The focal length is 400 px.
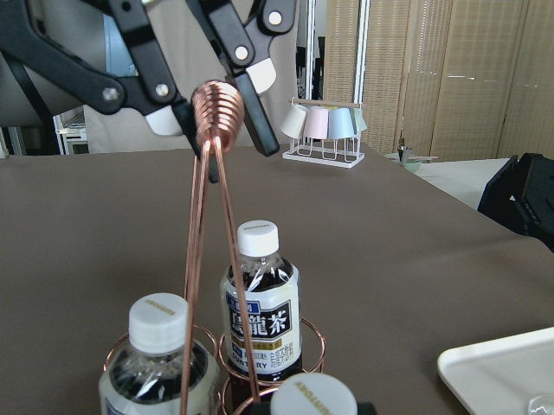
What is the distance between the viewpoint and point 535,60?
2118 mm

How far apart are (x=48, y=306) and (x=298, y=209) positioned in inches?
19.85

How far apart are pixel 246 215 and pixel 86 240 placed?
0.31 m

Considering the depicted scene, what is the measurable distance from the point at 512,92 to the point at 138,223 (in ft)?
7.10

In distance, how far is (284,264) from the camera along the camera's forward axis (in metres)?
0.30

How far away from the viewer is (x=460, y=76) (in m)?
2.11

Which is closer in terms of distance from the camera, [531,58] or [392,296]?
[392,296]

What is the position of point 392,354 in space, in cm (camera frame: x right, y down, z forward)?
(13.5, 17.6, 47.4)

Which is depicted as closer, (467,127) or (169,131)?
(169,131)

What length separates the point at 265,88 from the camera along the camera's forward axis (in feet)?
0.54

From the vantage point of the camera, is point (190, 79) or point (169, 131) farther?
point (190, 79)

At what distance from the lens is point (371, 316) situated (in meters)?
0.54

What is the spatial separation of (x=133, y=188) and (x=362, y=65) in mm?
867

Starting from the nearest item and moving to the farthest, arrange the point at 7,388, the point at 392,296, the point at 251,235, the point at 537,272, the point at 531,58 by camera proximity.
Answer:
the point at 251,235, the point at 7,388, the point at 392,296, the point at 537,272, the point at 531,58

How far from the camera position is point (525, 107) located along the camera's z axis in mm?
2205

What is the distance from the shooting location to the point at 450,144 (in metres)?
2.24

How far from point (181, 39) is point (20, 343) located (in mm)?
1627

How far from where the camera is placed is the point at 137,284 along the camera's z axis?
609 mm

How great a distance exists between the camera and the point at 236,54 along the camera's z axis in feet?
0.51

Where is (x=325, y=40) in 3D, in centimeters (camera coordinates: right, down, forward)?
(22.6, -78.8, 189.6)

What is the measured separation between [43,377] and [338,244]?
48.4 centimetres

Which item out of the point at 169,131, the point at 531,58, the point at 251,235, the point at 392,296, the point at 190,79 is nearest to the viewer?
the point at 169,131

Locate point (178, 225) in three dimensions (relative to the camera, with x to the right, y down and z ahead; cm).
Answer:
(-19.9, 3.8, 80.1)
